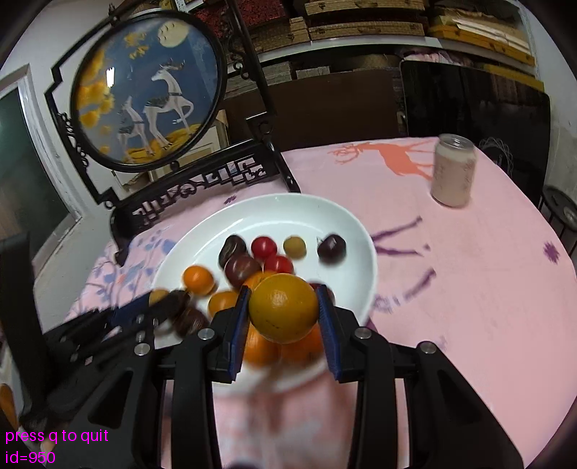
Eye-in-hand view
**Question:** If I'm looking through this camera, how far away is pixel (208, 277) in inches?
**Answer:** 9.1

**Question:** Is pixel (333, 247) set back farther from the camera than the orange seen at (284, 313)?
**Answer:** yes

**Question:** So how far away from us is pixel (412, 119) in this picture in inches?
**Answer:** 29.5

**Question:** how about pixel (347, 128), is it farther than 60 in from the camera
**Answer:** no

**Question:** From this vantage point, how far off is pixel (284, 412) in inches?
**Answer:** 5.4

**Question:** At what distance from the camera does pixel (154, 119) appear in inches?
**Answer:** 11.6

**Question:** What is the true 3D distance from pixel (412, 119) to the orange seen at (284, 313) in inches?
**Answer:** 39.5

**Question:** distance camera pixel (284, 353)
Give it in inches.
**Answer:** 6.1

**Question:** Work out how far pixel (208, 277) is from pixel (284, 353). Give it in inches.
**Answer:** 4.8

